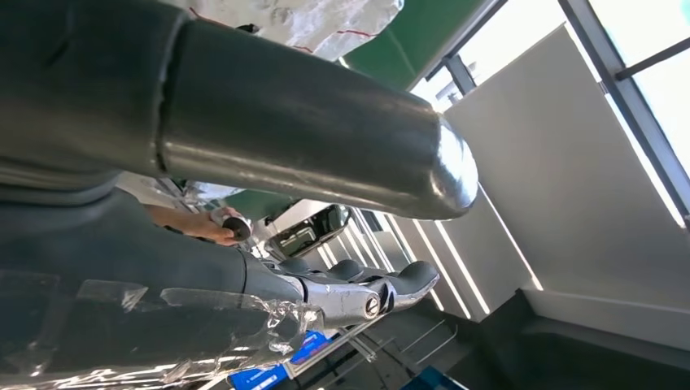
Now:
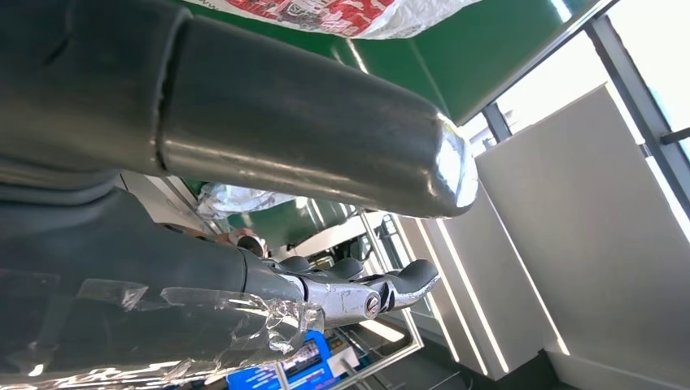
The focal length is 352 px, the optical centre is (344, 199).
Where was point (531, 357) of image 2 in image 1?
[509, 297]
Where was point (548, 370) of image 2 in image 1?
[525, 306]
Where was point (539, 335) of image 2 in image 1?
[515, 278]
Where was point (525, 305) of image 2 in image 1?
[501, 251]
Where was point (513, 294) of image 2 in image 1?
[490, 242]
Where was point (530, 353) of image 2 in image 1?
[508, 294]
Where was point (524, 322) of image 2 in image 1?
[501, 267]
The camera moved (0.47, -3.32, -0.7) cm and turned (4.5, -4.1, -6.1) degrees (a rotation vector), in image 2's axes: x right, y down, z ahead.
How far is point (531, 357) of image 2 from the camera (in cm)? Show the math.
In image 1: (509, 297)
Lens distortion: small
Corrected for the turn = (509, 297) rotated by (-4.5, 4.1, 6.1) degrees = (532, 351)
Shift in y = 351 − 357 = -6 px, too small to triangulate
Depth by eye ≈ 225.0 cm
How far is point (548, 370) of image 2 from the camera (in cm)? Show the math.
In image 1: (525, 306)
Lens distortion: small
Corrected for the turn = (525, 306) rotated by (-4.5, 4.1, 6.1) degrees = (549, 364)
Shift in y = 364 − 370 = -6 px, too small to triangulate
Depth by eye ≈ 226.2 cm
